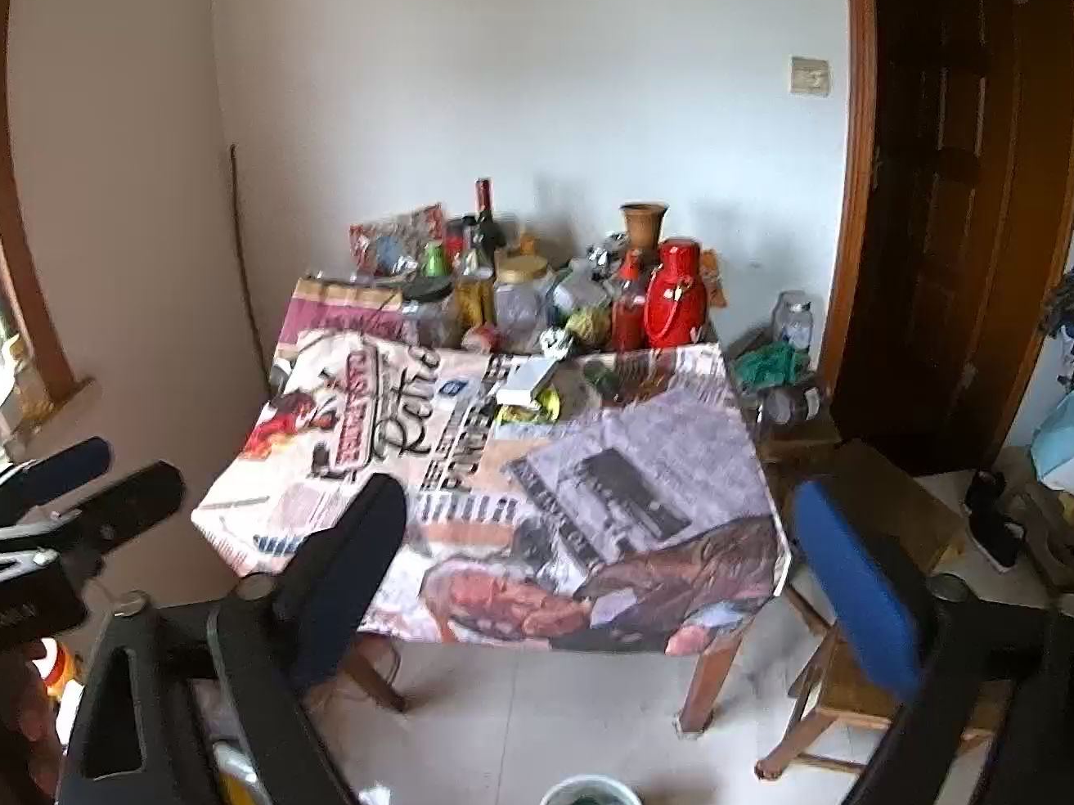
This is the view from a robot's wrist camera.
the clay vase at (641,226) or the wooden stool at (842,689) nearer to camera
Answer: The wooden stool is closer.
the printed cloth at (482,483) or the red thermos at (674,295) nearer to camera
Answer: The printed cloth is closer.
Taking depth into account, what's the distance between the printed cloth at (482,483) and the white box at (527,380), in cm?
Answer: About 19.4 cm.
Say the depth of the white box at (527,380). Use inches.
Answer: Around 29.1 in.
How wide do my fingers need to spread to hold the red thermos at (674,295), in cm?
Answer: Around 9.8 cm across.
